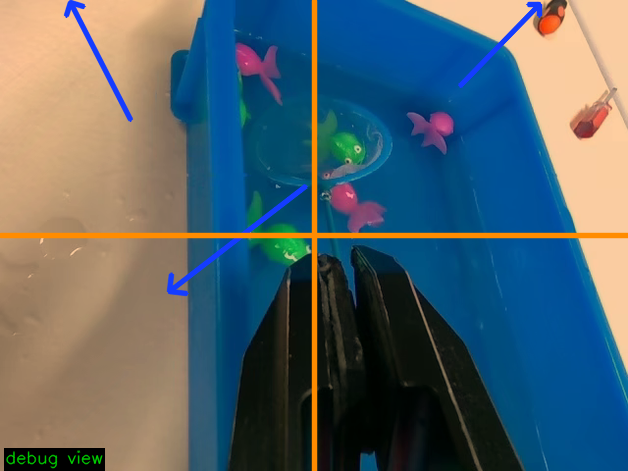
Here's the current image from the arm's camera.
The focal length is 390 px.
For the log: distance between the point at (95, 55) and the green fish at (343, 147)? Close to 13.1 cm.
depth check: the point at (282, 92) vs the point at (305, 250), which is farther The point at (282, 92) is farther.
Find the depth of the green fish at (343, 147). Maybe 20.0 cm.
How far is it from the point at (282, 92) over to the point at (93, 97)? I get 9.2 cm.
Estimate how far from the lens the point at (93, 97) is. Its depth is about 17.9 cm.
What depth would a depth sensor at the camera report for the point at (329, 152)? Depth: 20.1 cm.
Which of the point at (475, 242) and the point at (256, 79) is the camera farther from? The point at (475, 242) is the more distant one.
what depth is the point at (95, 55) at I'd estimate 18.7 cm.
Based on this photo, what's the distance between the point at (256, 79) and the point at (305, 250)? Estimated: 9.5 cm.
